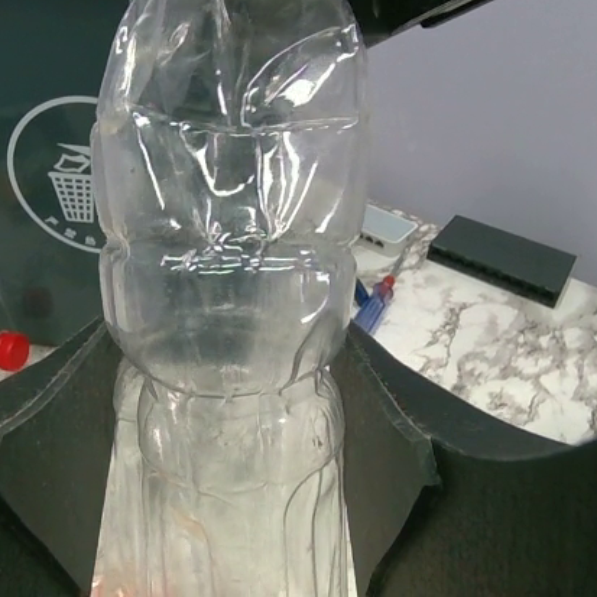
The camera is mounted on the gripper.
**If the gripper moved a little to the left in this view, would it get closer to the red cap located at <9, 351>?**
Yes

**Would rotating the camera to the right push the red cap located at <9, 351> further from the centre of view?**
Yes

